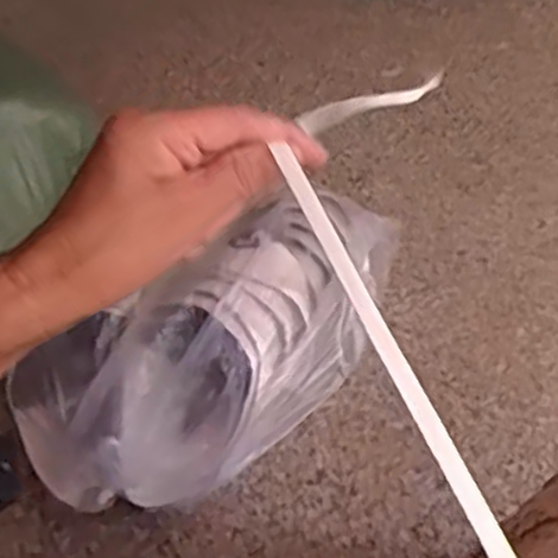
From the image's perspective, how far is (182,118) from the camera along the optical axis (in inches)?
13.19

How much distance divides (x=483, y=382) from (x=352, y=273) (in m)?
0.681

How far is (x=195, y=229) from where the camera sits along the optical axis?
0.347m

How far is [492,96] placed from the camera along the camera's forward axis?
132.9 centimetres

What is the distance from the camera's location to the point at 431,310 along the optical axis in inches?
41.74

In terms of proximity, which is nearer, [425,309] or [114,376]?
[114,376]

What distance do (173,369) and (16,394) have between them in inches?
8.11

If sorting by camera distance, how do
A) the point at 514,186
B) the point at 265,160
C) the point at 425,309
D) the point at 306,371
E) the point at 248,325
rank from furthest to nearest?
the point at 514,186
the point at 425,309
the point at 306,371
the point at 248,325
the point at 265,160

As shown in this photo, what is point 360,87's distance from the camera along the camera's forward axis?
1.365m

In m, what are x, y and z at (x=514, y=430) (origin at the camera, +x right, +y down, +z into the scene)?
(0.271, 0.174, 0.923)

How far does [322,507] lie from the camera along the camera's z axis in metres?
0.919

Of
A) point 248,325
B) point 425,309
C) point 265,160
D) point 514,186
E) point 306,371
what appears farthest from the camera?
point 514,186

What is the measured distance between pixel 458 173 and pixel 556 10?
1.609 feet

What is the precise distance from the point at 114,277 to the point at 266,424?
0.627m

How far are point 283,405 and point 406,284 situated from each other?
0.256 meters

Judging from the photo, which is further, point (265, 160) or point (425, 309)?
point (425, 309)

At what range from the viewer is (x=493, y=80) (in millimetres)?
1350

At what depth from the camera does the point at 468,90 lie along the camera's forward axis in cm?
134.0

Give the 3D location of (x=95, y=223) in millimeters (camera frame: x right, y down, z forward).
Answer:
(-71, -22, 330)

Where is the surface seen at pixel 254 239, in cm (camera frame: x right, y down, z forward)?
(-2.5, -4.5, 89.9)

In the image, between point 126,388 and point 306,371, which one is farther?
point 306,371

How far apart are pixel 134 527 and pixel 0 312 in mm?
650

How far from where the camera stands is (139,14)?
1555 mm
